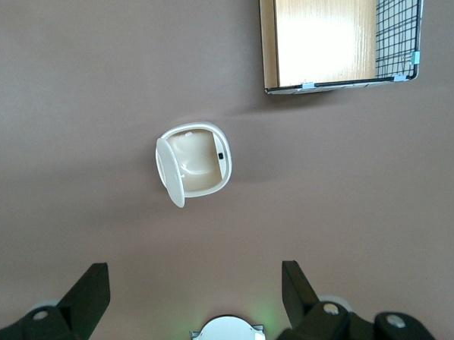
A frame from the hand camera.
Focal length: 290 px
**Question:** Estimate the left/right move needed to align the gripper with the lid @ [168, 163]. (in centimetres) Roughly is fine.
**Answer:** My estimate is 8 centimeters to the left.

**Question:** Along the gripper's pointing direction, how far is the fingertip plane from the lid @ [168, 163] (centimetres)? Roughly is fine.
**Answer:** About 37 centimeters, forward only.

